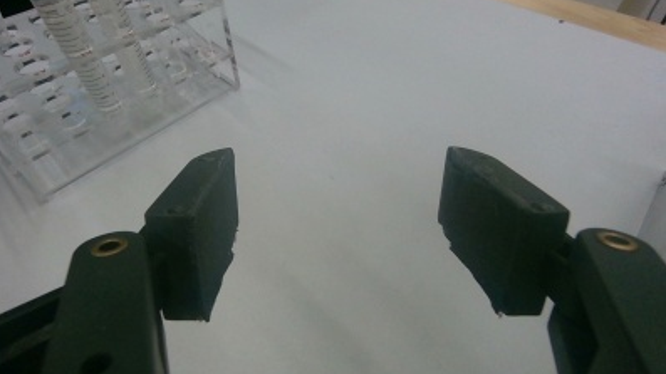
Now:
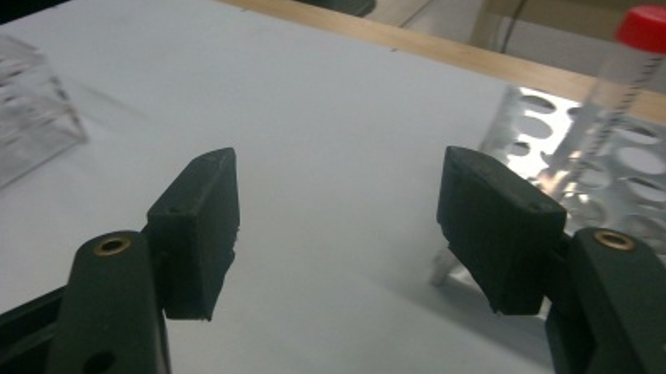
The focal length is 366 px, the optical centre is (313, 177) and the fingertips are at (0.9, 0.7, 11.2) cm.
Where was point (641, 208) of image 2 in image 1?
out of view
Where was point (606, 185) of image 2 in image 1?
out of view
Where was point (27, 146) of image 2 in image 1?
[189, 87]
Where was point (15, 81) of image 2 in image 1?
[193, 21]
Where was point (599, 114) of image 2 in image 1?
out of view
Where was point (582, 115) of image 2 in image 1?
out of view
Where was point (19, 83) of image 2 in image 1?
[190, 24]
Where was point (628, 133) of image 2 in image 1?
out of view
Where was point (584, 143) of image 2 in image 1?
out of view
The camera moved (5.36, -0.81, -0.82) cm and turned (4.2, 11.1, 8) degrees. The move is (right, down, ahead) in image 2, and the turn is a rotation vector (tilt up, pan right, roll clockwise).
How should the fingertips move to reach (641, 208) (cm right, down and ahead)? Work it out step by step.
In image 1: out of view, so can't triangulate
Depth ≈ 14.7 cm
Right of the camera = (x - centre x) · depth / focal length = (641 - 313) · 14.7 / 366 = 13.2 cm
Down from the camera = (y - centre y) · depth / focal length = (208 - 177) · 14.7 / 366 = 1.2 cm
From the fingertips = (right, down, depth) - fingertips = (13.2, 1.2, 14.7) - (0.9, 0.7, 11.2) = (12.3, 0.5, 3.5) cm
Would closing now pinch that exact spot? no
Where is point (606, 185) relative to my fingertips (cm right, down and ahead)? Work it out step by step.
In image 1: out of view, so can't triangulate
Depth ≈ 15.4 cm
Right of the camera ≈ 12.5 cm
Down from the camera ≈ 0.3 cm
From the fingertips = (right, down, depth) - fingertips = (12.5, 0.3, 15.4) - (0.9, 0.7, 11.2) = (11.6, -0.4, 4.2) cm
Would closing now pinch that exact spot? no
